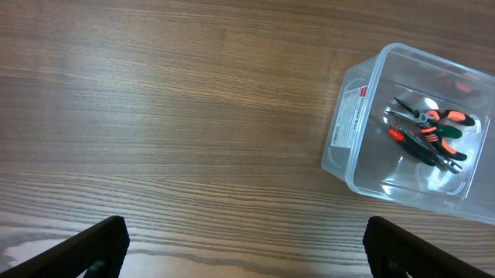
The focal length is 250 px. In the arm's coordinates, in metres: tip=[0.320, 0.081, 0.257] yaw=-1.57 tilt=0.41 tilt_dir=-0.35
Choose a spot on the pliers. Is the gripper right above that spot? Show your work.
Pliers: pixel (423, 119)
Where the gripper would land: (219, 149)
Offset right in the picture ≈ 0.323 m
Offset up in the picture ≈ 0.049 m
Picture right, in the arm's axes = (cos(yaw), sin(yaw)) = (cos(-1.57), sin(-1.57)) = (0.001, -1.000)
Picture up, in the arm's axes = (-sin(yaw), cos(yaw)) = (1.000, 0.001)
Move = offset right * picture right + offset up * picture up = 0.323 * (0.001, -1.000) + 0.049 * (1.000, 0.001) = (0.049, -0.323) m
New position = tip + move = (0.320, 0.081) + (0.049, -0.323) = (0.369, -0.242) m
Distance to move = sqrt(0.049^2 + (-0.323)^2) = 0.327 m
Lined up (within 0.02 m)? 0.327 >= 0.02, so no
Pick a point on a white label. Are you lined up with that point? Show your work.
White label: pixel (353, 96)
Where the gripper would land: (219, 149)
Offset right in the picture ≈ 0.173 m
Offset up in the picture ≈ 0.075 m
Picture right, in the arm's axes = (cos(yaw), sin(yaw)) = (cos(-1.57), sin(-1.57)) = (0.001, -1.000)
Picture up, in the arm's axes = (-sin(yaw), cos(yaw)) = (1.000, 0.001)
Move = offset right * picture right + offset up * picture up = 0.173 * (0.001, -1.000) + 0.075 * (1.000, 0.001) = (0.075, -0.173) m
New position = tip + move = (0.320, 0.081) + (0.075, -0.173) = (0.395, -0.092) m
Distance to move = sqrt(0.075^2 + (-0.173)^2) = 0.189 m
Lined up (within 0.02 m)? 0.189 >= 0.02, so no
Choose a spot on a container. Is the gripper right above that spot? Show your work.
Container: pixel (407, 74)
Where the gripper would land: (219, 149)
Offset right in the picture ≈ 0.285 m
Offset up in the picture ≈ 0.116 m
Picture right, in the arm's axes = (cos(yaw), sin(yaw)) = (cos(-1.57), sin(-1.57)) = (0.001, -1.000)
Picture up, in the arm's axes = (-sin(yaw), cos(yaw)) = (1.000, 0.001)
Move = offset right * picture right + offset up * picture up = 0.285 * (0.001, -1.000) + 0.116 * (1.000, 0.001) = (0.116, -0.285) m
New position = tip + move = (0.320, 0.081) + (0.116, -0.285) = (0.436, -0.204) m
Distance to move = sqrt(0.116^2 + (-0.285)^2) = 0.308 m
Lined up (within 0.02 m)? 0.308 >= 0.02, so no
